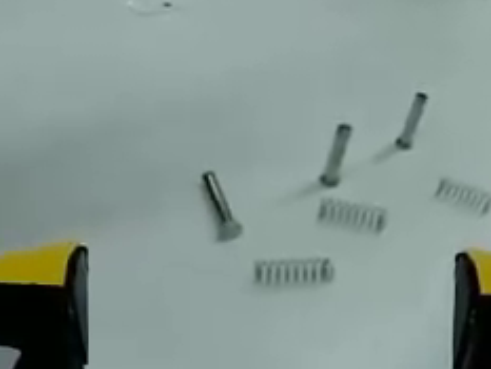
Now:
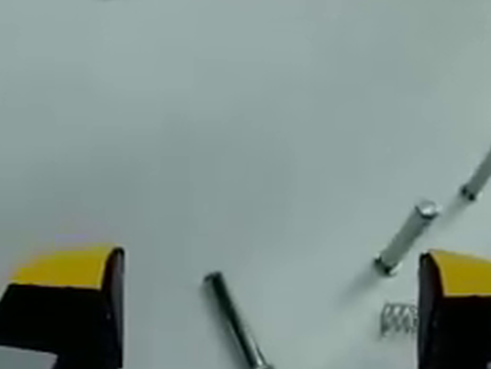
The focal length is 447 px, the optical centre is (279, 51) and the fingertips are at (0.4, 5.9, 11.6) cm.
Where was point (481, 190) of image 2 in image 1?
[413, 140]
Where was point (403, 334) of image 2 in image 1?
[337, 219]
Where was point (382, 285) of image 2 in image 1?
[325, 192]
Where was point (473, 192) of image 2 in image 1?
[407, 142]
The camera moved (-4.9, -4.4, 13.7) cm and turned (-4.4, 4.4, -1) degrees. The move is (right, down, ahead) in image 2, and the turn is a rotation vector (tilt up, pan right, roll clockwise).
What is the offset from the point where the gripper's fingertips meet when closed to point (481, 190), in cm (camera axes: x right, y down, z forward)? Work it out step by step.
Match in image 1: (413, 140)
Lens distortion: too large to triangulate
Estimated depth ≈ 28.1 cm
Right of the camera ≈ 14.2 cm
Down from the camera ≈ 9.8 cm
From the fingertips = (right, down, depth) − fingertips = (14.2, 9.8, 28.1) − (0.4, 5.9, 11.6) = (13.8, 3.9, 16.5) cm
Between the fingers? no
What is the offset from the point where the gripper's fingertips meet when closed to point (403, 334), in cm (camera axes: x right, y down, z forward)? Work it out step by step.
Match in image 1: (337, 219)
Lens distortion: too large to triangulate
Estimated depth ≈ 19.6 cm
Right of the camera ≈ 6.6 cm
Down from the camera ≈ 15.0 cm
From the fingertips = (right, down, depth) − fingertips = (6.6, 15.0, 19.6) − (0.4, 5.9, 11.6) = (6.2, 9.1, 8.0) cm
Between the fingers? no
